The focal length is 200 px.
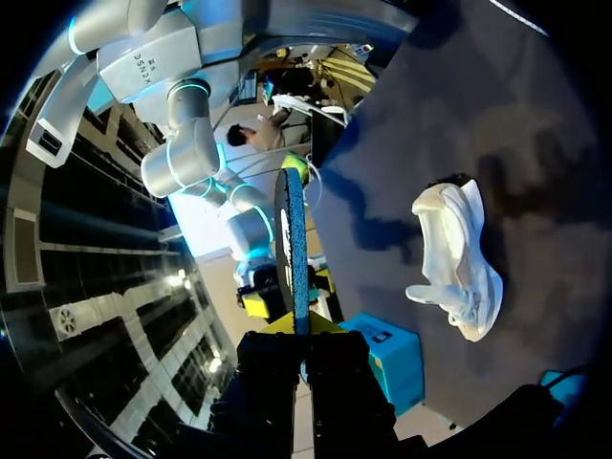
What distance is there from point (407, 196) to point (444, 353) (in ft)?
1.353

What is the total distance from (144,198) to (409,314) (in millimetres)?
6753

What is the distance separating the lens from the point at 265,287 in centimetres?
30.8

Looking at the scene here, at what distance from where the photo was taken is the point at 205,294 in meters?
5.868

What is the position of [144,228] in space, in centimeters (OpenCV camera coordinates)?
(-454.6, -17.8, 445.6)

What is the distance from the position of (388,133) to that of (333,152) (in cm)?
30.4

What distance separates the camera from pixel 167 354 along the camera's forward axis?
377.5 centimetres

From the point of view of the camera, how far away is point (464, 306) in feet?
0.677

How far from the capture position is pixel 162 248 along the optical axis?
5.120m

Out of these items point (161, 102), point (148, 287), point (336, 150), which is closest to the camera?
point (161, 102)

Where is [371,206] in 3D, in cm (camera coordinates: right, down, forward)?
(19.4, -8.1, 55.8)

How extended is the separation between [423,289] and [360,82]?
1.727 metres

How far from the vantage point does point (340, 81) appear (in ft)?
4.962

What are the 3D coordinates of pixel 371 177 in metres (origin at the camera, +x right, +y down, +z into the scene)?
(0.182, -0.155, 0.514)

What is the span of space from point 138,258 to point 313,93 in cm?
532.2

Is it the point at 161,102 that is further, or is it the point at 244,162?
the point at 244,162

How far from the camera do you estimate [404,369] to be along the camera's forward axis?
43.3 centimetres

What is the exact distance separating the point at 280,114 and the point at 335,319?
81.77 inches

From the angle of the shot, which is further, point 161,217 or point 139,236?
point 161,217

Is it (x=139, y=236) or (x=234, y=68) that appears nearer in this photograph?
(x=234, y=68)

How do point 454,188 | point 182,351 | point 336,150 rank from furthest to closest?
point 182,351 > point 336,150 > point 454,188

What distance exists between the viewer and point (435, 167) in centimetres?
30.4

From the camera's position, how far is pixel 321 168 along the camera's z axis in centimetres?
80.6
